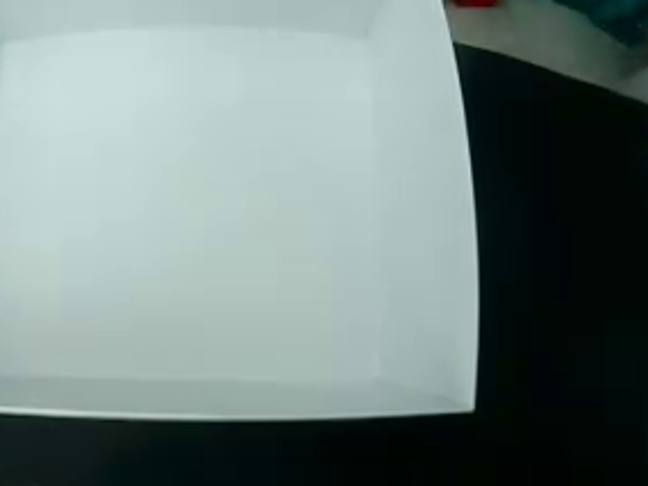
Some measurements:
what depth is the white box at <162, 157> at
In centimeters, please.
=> 34.6 centimeters
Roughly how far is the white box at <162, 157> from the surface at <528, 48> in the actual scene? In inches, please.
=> 50.7 inches
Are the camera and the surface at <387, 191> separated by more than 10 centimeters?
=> yes
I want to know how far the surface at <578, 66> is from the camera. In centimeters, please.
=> 130.1 centimeters
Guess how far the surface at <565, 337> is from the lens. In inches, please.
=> 15.7 inches
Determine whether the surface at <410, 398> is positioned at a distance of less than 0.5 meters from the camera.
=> yes
